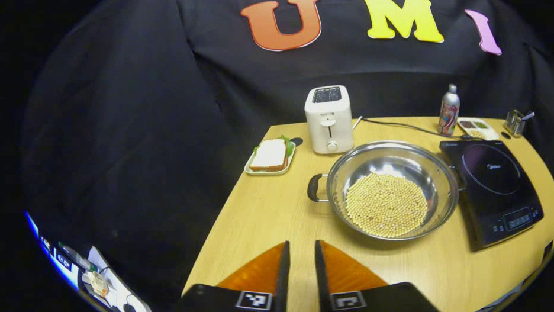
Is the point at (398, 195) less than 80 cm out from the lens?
yes

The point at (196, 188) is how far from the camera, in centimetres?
I'd say 74.5 cm.

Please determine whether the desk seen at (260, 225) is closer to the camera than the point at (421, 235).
no

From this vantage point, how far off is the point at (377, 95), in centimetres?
I'd say 66.0 cm.

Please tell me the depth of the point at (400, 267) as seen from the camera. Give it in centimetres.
21.7 cm, roughly.

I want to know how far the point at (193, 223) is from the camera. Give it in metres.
Approximately 0.727 m.

